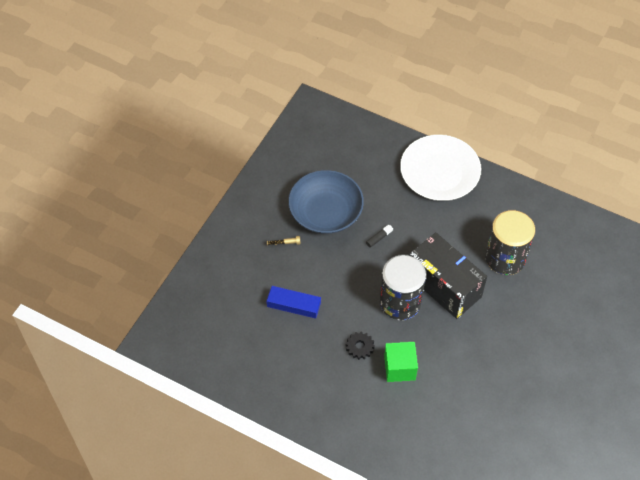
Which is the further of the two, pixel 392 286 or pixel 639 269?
pixel 639 269

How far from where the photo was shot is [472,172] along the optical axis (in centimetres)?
214.0

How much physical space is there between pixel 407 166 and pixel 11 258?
142.1cm

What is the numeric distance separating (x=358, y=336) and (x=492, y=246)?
288 mm

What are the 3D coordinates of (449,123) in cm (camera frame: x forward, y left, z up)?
(336.4, -38.9, 35.0)

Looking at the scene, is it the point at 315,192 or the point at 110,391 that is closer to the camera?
the point at 110,391

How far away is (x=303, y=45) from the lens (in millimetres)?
3525

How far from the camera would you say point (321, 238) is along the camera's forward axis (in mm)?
2078

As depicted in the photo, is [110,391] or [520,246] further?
[520,246]

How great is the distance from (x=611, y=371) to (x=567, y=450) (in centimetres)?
17.2

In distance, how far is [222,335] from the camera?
197.1 cm

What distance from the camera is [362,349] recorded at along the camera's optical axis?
1.947 m

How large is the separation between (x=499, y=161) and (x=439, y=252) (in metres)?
1.379

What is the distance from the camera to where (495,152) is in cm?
330.8

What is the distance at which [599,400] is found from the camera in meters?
1.908

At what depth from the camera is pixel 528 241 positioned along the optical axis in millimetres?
1950

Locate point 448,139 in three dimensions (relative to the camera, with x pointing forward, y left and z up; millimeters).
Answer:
(2176, -250, 195)
